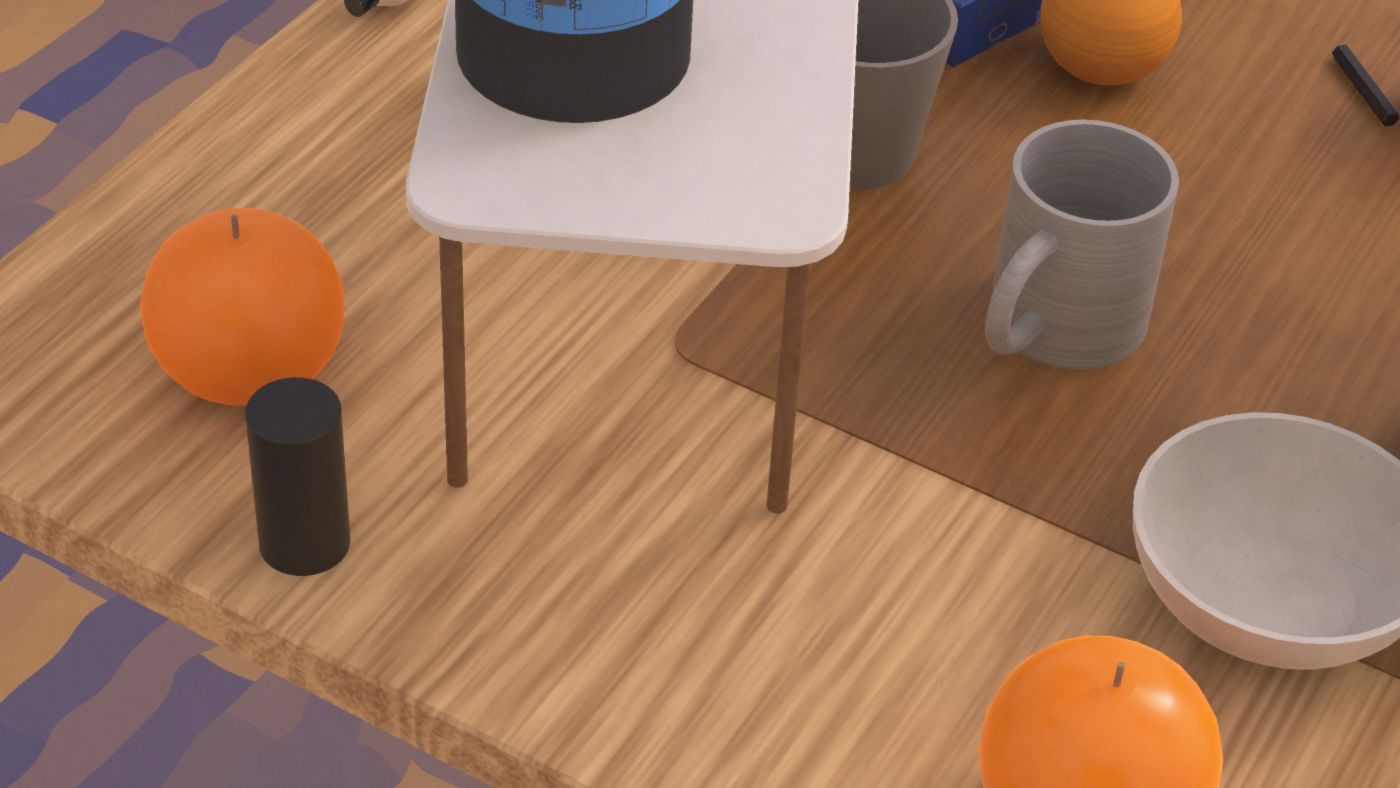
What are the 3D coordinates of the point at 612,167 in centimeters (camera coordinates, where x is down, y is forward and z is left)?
(-8.1, 95.8, 3.1)

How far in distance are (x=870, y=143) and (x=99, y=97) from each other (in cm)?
149.8

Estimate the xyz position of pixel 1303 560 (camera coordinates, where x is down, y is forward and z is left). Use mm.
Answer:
(64, 1034, -233)

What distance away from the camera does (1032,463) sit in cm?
107.1

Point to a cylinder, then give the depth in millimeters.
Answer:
(298, 475), 975 millimeters

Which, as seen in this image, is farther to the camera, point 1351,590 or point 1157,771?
point 1351,590

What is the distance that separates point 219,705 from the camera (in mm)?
2000

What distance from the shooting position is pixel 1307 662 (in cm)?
96.5

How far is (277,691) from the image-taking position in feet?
6.602

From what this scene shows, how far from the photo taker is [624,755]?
0.959m

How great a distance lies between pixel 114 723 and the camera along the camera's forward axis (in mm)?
1984

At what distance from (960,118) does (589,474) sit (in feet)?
0.931

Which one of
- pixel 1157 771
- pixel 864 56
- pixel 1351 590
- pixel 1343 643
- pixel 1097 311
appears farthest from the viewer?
pixel 864 56

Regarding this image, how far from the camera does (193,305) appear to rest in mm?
1028

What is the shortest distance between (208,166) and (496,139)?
0.261 m

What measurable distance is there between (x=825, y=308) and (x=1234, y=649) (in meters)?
0.250

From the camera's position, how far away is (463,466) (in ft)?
3.417

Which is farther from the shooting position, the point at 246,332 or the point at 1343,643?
the point at 246,332

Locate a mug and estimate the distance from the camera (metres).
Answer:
[1077,263], 1.072 metres
